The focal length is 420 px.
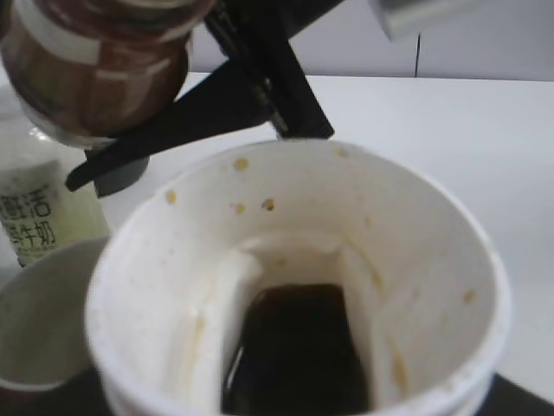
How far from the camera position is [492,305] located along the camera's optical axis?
0.069 meters

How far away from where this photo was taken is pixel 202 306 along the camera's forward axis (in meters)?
0.102

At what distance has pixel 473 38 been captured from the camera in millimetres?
580

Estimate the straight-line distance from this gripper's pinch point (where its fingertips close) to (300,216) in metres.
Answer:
0.033

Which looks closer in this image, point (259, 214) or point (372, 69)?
point (259, 214)

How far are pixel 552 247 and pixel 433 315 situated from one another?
0.286 metres

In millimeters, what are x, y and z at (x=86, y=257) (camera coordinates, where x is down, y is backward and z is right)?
(30, -200, -89)

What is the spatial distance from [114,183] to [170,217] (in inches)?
12.61

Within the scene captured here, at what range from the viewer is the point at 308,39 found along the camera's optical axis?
2.192ft

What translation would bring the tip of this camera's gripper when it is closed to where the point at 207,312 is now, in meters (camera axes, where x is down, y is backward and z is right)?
(-0.007, 0.018, -0.019)

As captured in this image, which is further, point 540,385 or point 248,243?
point 540,385

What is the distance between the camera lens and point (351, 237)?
0.103 m

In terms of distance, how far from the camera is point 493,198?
14.20 inches

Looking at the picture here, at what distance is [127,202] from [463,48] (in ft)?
1.606

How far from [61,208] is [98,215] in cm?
3.1

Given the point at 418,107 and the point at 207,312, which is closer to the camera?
the point at 207,312

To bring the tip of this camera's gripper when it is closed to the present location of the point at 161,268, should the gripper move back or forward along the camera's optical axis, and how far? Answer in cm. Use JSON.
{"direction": "back", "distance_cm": 3.2}

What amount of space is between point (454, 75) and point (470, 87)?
61mm

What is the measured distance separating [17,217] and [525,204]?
367mm

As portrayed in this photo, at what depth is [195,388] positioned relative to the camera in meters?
0.089

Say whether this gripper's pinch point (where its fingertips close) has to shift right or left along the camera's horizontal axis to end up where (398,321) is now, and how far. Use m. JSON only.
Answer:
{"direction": "right", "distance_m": 0.024}

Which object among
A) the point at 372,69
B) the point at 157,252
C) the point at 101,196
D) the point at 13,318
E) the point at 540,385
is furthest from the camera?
the point at 372,69

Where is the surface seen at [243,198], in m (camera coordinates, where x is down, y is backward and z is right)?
(0.001, -0.100, -0.008)

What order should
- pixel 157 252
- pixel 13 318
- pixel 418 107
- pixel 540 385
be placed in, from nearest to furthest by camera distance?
pixel 157 252 < pixel 13 318 < pixel 540 385 < pixel 418 107

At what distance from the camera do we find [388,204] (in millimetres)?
94

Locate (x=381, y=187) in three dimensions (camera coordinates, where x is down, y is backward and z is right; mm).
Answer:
(-1, -94, 23)

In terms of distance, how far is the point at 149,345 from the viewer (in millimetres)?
78
